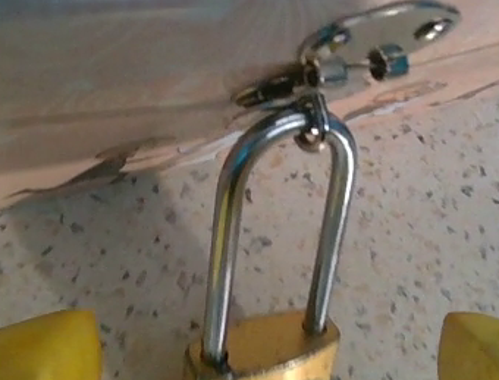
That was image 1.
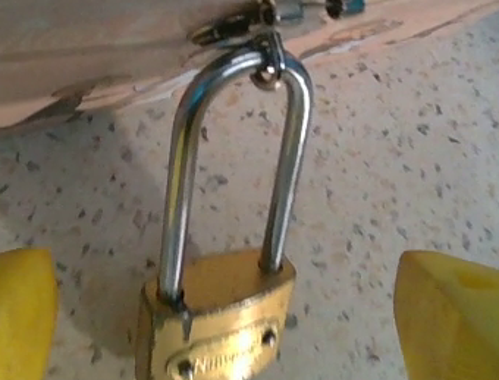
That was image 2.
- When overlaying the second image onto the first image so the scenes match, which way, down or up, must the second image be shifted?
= down
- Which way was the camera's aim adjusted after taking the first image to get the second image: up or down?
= down
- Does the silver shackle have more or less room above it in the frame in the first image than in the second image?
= more
